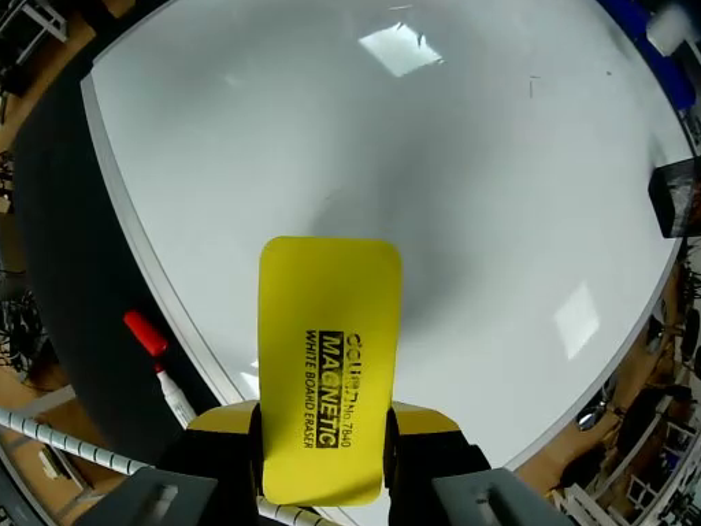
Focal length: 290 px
The estimated depth of the point at [370, 65] from the camera is 179 mm.
In camera coordinates, the point at [192, 349] has a depth of 168 mm.
From where the picture was taken, the point at [227, 402] is about 168 mm away.
In camera coordinates, the point at [132, 215] has a depth of 167 mm.
The estimated distance from the point at [230, 292] to the point at [370, 65] is 191 mm.
